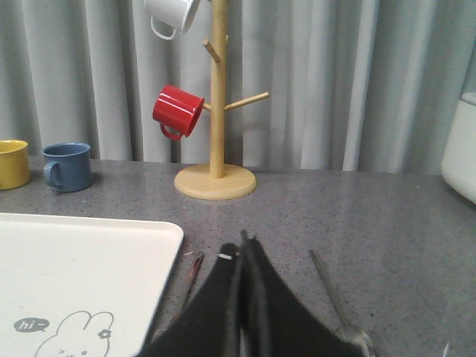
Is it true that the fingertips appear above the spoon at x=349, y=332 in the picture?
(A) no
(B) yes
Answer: B
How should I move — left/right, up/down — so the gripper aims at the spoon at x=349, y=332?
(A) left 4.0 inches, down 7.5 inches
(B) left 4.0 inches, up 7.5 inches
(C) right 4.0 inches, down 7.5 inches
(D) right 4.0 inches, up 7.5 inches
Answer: C
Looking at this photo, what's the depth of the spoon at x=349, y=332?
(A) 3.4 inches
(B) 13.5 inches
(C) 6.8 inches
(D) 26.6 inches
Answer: B
